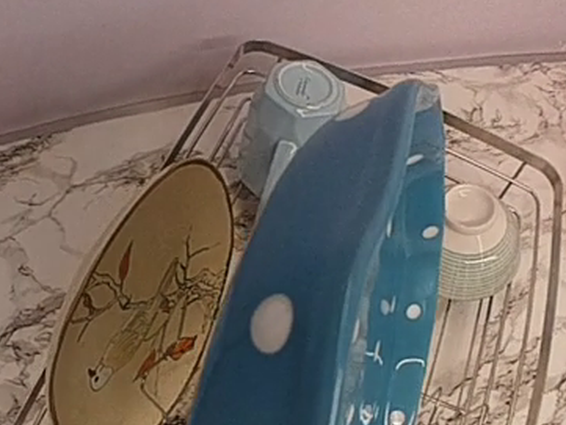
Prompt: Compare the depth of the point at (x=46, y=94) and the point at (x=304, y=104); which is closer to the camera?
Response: the point at (x=304, y=104)

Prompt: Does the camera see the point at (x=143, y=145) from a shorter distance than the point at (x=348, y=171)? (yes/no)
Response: no

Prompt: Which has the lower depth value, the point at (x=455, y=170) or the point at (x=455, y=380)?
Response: the point at (x=455, y=380)

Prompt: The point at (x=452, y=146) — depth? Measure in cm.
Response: about 57.5 centimeters

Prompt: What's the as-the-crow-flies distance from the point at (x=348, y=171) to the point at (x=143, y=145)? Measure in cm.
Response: about 44.8 centimeters

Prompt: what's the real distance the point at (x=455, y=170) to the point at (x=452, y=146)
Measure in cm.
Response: about 3.2 centimeters

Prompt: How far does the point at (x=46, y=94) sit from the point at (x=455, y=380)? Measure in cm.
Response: about 47.4 centimeters

